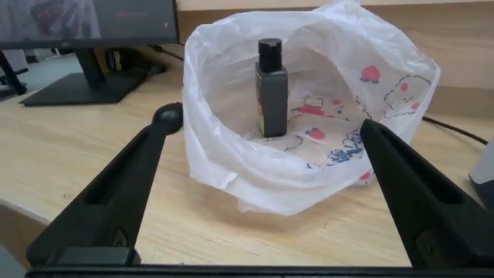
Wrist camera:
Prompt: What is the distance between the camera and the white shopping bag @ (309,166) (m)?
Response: It's 0.306 m away.

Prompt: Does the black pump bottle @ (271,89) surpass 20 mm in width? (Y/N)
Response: Y

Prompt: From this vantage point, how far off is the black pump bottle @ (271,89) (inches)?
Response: It's 13.6 in away.

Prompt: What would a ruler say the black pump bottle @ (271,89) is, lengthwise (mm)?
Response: Roughly 138 mm at its longest.

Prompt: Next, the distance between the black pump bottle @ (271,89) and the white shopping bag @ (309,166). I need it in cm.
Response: They're about 11.7 cm apart.

